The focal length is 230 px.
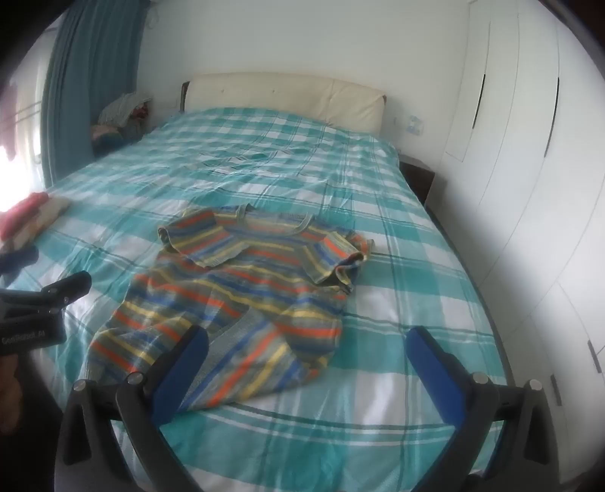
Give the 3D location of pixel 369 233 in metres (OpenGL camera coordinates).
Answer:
(0.149, 0.061, -0.533)

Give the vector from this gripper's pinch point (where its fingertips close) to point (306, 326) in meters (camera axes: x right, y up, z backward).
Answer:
(-0.002, -0.058, -0.189)

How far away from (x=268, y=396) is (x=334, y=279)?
22.7 cm

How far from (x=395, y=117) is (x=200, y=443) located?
2.083 meters

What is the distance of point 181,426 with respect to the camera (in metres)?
0.184

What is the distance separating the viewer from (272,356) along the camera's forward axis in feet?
0.856

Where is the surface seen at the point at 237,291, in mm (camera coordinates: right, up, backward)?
(-110, -50, -355)

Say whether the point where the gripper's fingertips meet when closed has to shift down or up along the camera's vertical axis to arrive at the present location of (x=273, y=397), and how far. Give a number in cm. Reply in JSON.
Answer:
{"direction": "down", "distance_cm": 12.5}

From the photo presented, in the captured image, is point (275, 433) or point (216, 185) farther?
point (216, 185)

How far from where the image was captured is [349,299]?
0.379m

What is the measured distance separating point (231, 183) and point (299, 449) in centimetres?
68.4

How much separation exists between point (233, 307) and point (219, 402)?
0.144 m

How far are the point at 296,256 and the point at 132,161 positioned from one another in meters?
1.130

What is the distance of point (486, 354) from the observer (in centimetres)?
30.3

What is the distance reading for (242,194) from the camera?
2.022ft

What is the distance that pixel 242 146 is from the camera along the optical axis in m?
1.128

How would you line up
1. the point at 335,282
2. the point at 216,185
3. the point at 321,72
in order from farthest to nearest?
the point at 321,72, the point at 216,185, the point at 335,282

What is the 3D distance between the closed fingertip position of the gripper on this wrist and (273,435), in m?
0.178

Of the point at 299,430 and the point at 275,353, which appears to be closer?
the point at 299,430

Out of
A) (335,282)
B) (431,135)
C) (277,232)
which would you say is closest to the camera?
(335,282)

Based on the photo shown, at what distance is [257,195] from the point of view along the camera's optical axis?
616 mm

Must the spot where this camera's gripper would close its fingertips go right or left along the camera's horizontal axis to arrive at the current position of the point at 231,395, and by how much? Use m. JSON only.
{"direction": "left", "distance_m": 0.088}

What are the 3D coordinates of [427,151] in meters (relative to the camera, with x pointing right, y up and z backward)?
(1.026, 0.924, -1.638)

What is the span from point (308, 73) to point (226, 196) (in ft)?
4.986

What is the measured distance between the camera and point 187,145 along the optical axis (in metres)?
1.092

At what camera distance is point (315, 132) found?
1339 mm
